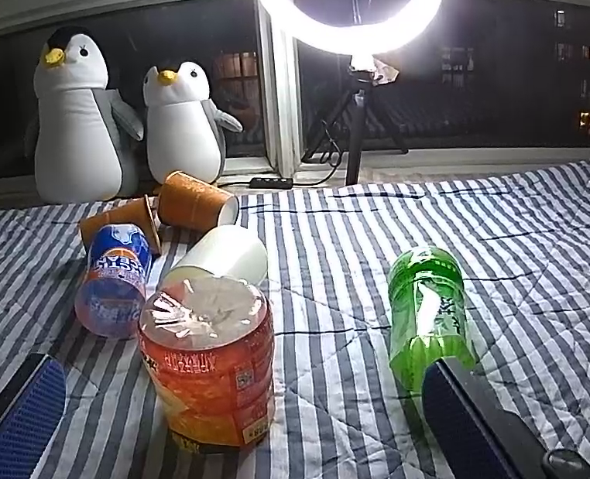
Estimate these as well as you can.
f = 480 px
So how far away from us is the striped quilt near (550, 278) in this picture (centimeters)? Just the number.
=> 44.4
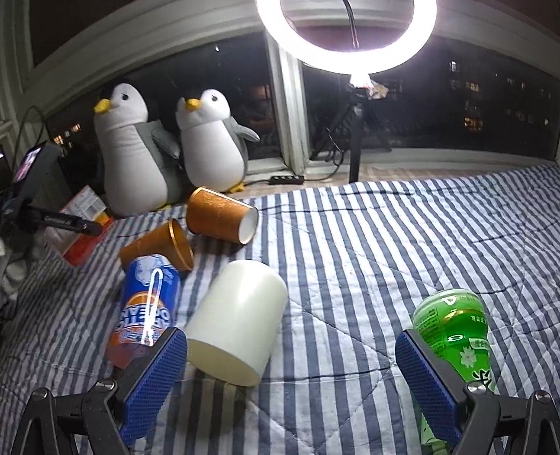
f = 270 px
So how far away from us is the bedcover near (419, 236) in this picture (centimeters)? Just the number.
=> 31.8
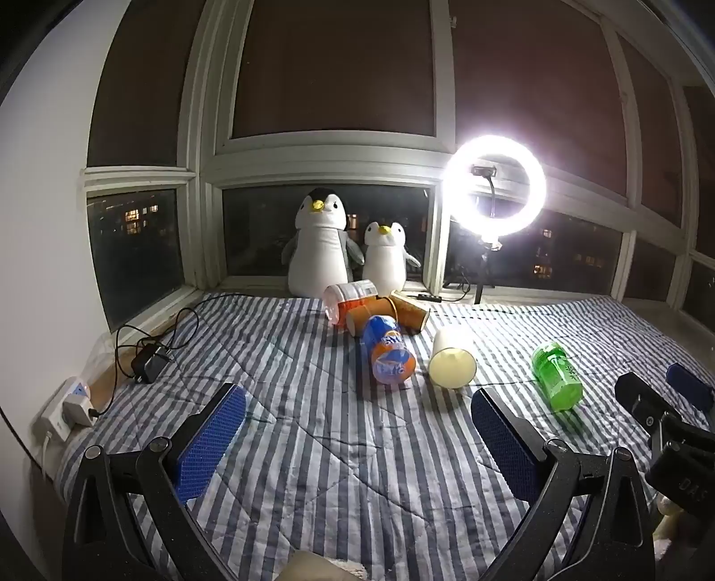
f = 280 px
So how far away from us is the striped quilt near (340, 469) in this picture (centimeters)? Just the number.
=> 25.4
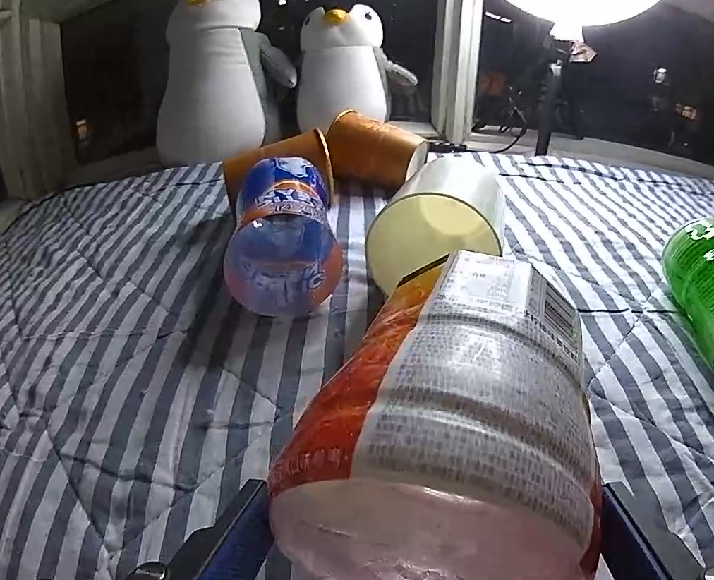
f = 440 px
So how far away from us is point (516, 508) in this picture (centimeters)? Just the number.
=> 6.5
